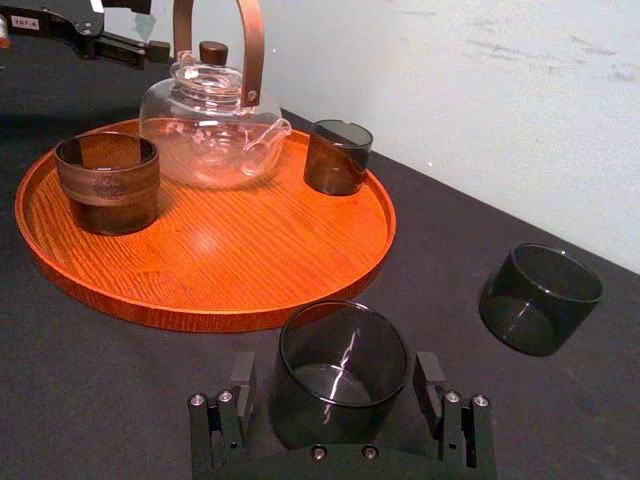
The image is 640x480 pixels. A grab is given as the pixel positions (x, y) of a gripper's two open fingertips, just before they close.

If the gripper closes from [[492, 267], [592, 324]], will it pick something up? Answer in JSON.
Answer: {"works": true}

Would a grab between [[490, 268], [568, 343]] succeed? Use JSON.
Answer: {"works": true}

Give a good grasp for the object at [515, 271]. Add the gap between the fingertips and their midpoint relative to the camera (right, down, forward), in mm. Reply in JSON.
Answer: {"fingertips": [[484, 267], [595, 333]], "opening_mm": 87, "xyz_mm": [163, 40, 298]}

